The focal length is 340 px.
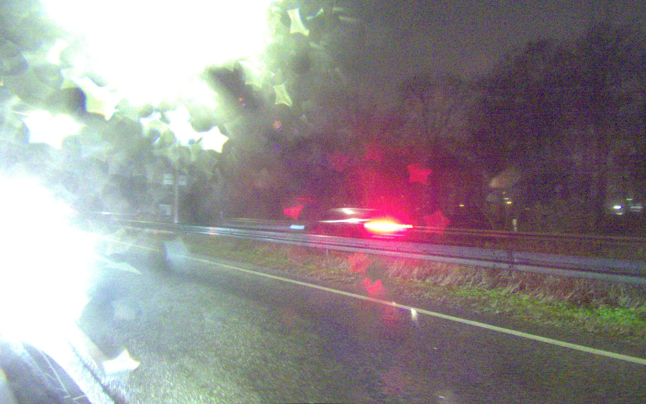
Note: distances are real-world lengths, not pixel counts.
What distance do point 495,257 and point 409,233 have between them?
4424 mm

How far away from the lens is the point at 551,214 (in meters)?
16.3

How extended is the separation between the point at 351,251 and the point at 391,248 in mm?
1035

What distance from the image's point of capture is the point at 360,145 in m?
23.7

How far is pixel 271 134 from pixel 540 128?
91.2 feet

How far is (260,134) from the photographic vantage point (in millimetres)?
39434

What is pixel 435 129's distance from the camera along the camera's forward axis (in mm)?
41870

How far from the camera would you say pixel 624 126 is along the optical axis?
1182 inches

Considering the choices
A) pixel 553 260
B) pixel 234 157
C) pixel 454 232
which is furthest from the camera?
pixel 234 157

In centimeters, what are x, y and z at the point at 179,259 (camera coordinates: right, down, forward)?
(-385, 157, 931)

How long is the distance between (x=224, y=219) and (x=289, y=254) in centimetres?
2962

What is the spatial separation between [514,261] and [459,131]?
42057 millimetres

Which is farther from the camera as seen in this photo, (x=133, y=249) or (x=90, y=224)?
(x=90, y=224)

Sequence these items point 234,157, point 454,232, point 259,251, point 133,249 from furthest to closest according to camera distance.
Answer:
point 234,157
point 454,232
point 133,249
point 259,251

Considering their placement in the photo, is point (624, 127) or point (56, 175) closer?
point (624, 127)

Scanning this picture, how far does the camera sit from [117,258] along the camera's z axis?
9348 millimetres

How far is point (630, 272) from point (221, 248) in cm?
939

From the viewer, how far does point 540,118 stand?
26617 mm

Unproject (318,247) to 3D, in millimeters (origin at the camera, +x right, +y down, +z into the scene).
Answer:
(1, 1085, 8042)

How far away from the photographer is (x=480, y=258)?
555 cm

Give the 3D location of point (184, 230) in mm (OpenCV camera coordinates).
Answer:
(-5119, 1111, 12911)

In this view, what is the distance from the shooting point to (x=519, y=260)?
5.14m

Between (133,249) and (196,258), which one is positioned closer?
(196,258)
